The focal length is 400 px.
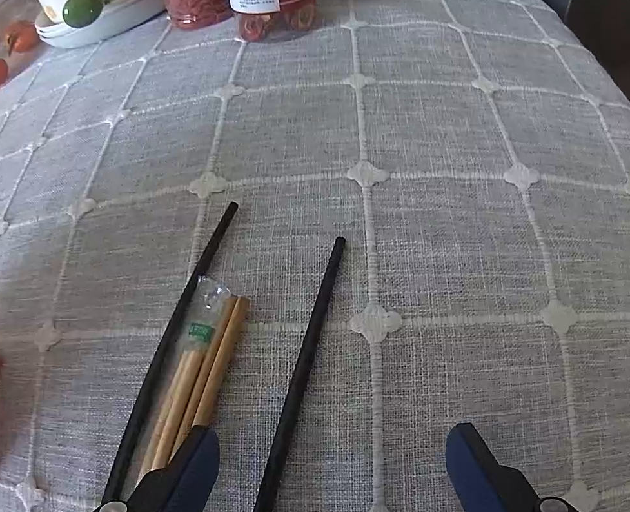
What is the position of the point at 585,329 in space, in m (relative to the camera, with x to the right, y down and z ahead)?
(0.105, 0.024, 0.127)

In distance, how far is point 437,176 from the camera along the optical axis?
169 mm

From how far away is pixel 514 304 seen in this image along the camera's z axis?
136 mm

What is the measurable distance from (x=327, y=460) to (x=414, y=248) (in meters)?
0.085

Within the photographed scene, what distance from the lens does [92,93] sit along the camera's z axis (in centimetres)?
24.1

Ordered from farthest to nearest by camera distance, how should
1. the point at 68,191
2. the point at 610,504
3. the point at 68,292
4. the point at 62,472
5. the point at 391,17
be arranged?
1. the point at 391,17
2. the point at 68,191
3. the point at 68,292
4. the point at 62,472
5. the point at 610,504

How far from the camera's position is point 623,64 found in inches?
17.24

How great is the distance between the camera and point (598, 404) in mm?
111

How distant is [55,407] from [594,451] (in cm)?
21.4

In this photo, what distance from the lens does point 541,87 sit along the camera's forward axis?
0.198m

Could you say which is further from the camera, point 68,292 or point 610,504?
point 68,292

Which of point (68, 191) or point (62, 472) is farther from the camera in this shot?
point (68, 191)

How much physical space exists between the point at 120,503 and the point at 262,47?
25.7cm

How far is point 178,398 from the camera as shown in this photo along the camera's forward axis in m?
0.124

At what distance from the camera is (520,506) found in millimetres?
64

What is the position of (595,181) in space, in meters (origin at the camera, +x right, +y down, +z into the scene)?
(0.138, -0.044, 0.162)

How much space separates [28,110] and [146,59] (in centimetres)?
11.3

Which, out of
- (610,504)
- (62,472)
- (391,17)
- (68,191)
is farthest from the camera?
(391,17)

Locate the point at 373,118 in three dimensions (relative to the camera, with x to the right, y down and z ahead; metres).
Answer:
(0.028, -0.070, 0.191)

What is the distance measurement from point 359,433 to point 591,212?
0.145 meters

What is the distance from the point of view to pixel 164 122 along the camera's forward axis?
20.9cm

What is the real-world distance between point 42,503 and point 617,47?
752 millimetres

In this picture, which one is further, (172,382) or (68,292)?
(68,292)
